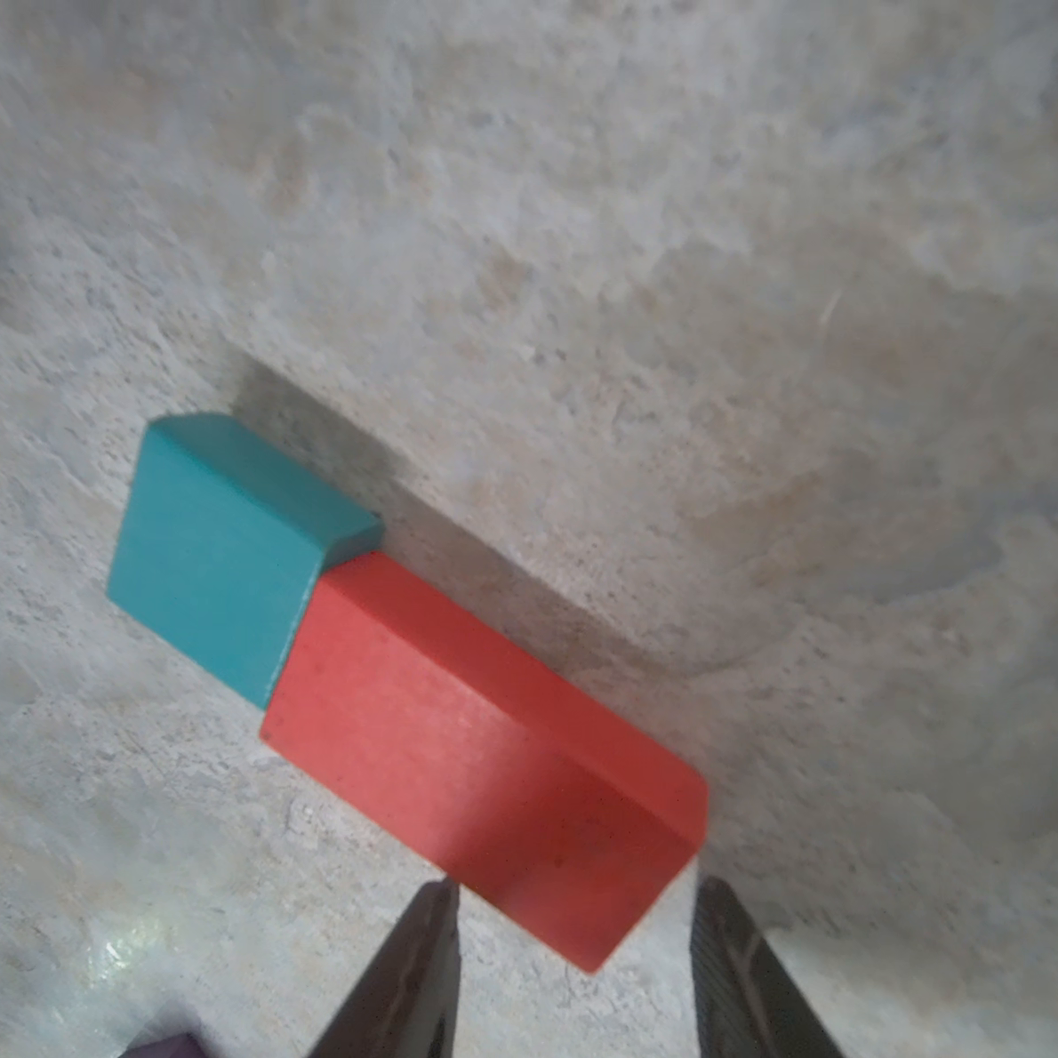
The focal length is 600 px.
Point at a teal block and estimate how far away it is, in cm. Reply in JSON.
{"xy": [224, 546], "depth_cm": 8.3}
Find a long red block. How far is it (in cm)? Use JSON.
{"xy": [483, 740], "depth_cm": 8.1}
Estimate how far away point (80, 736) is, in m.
0.13
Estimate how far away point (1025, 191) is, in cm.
6.6
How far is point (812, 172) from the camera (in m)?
0.07
